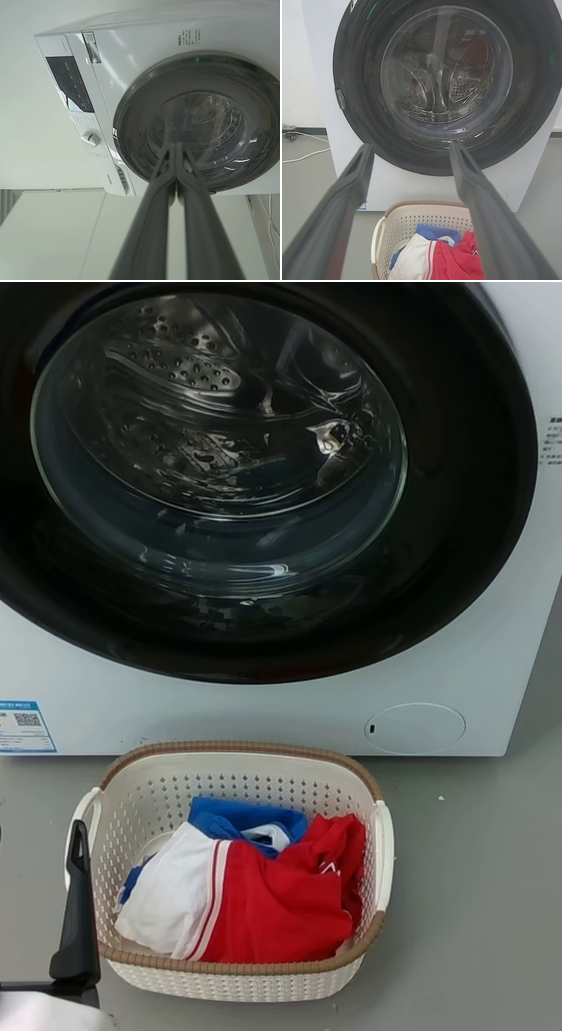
Prompt: Where along the depth axis is the door at (204, 121), counting from the camera?
Options: 1.045 m | 0.558 m
Response: 0.558 m

Prompt: From where this photo was taken, how far away is the surface at (197, 100)?
Options: 0.238 m | 0.110 m | 0.513 m
Response: 0.513 m

Prompt: Let me know the depth of the surface at (35, 268).
Options: 2.841 m | 9.402 m | 1.562 m | 5.169 m
Response: 1.562 m

Prompt: If you measured straight from the surface at (135, 77) to the door at (204, 121) with a ruler, what would you get?
Options: 0.242 m | 0.125 m | 0.469 m
Response: 0.242 m

